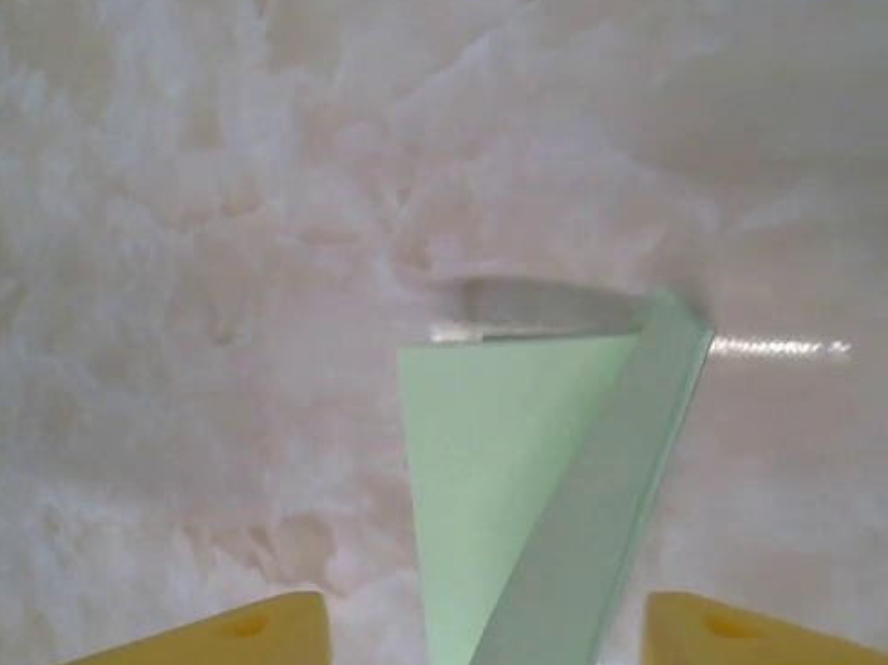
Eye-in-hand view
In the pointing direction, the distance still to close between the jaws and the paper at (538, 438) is 9 centimetres.
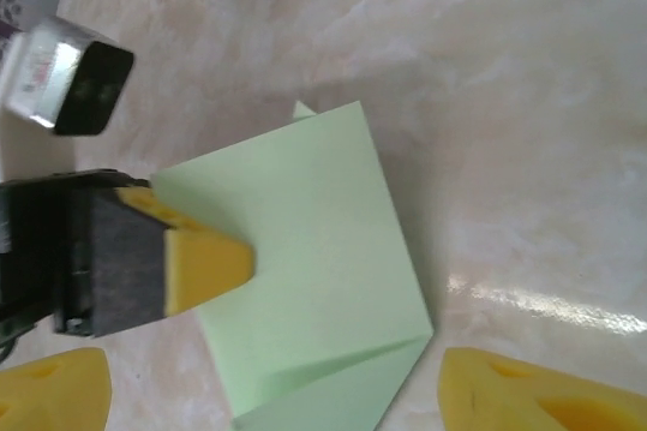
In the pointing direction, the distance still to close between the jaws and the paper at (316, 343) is 7 centimetres.
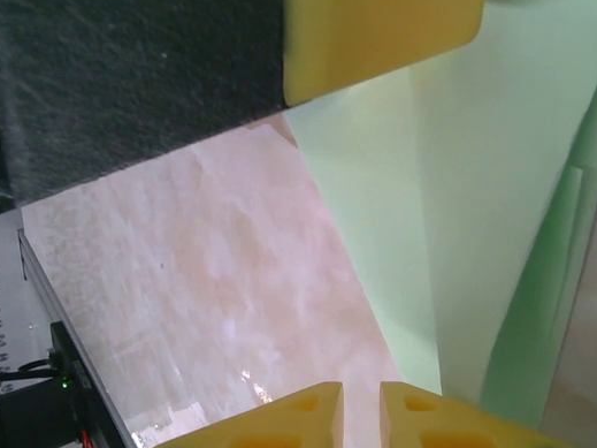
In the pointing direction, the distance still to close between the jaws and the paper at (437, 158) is 3 centimetres.
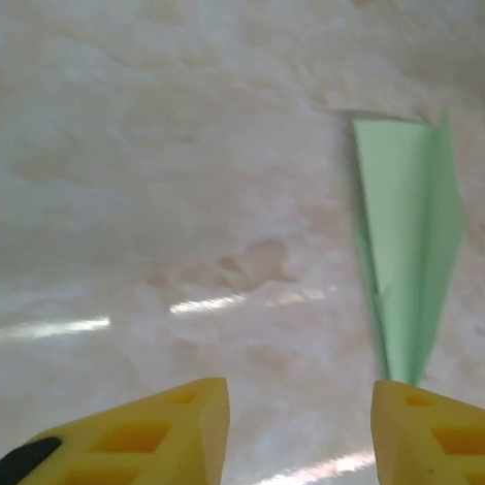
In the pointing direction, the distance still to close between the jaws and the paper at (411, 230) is 17 centimetres.
